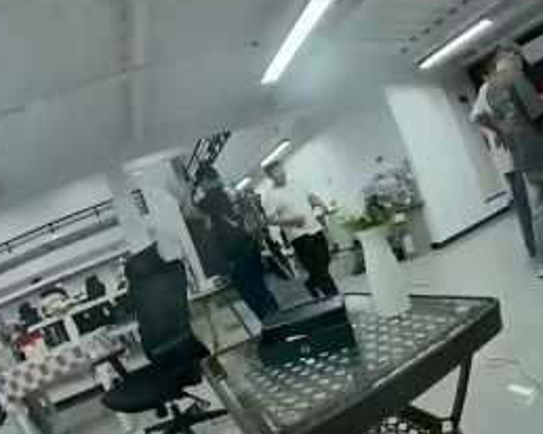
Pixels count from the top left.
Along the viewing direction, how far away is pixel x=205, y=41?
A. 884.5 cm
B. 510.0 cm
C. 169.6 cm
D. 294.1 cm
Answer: D.
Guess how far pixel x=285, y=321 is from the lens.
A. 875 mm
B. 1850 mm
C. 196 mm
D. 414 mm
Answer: A.
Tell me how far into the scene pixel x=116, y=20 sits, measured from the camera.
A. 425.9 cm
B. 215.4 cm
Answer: B.
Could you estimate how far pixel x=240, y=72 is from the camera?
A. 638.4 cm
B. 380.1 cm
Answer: B.
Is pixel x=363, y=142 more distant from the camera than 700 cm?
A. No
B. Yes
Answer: A.
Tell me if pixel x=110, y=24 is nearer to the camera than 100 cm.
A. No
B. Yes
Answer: A.
